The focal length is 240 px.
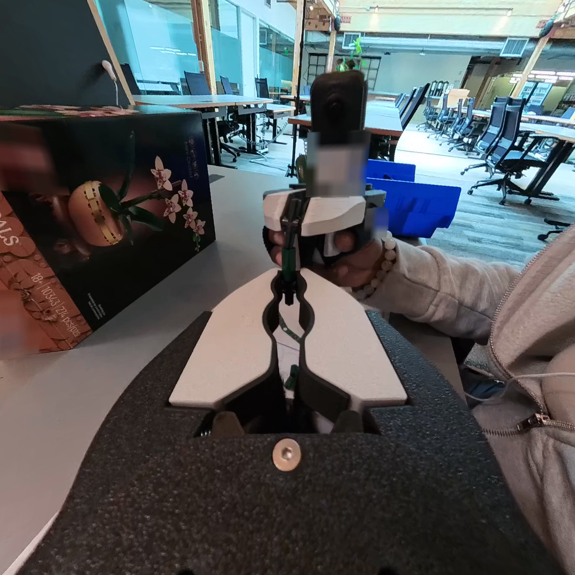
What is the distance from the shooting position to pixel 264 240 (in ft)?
0.604

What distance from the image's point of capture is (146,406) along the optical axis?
63 millimetres

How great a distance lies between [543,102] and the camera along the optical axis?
4.821 metres

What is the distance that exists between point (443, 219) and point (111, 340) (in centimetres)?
55.1

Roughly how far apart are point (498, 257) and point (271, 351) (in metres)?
2.494

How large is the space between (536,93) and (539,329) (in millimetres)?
7820

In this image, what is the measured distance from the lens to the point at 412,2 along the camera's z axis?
4920 mm

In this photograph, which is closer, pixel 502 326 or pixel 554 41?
pixel 502 326

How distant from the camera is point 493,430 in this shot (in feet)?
0.773

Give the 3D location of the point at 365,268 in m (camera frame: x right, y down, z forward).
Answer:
(0.075, -0.018, 0.233)

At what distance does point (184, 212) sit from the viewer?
0.339 m

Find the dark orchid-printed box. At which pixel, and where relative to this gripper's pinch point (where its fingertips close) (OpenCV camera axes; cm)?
[102, 211], offset (-18.0, -6.5, 9.1)

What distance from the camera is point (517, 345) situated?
0.217 m

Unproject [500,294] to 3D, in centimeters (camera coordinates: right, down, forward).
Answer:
(23.0, 0.7, 26.0)

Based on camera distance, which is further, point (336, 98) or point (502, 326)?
point (502, 326)

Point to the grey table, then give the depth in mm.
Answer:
(56, 389), 212 mm

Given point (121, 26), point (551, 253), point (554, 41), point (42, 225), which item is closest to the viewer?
point (42, 225)

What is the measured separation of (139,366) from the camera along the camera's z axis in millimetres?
235

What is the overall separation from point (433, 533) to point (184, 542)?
0.041 m
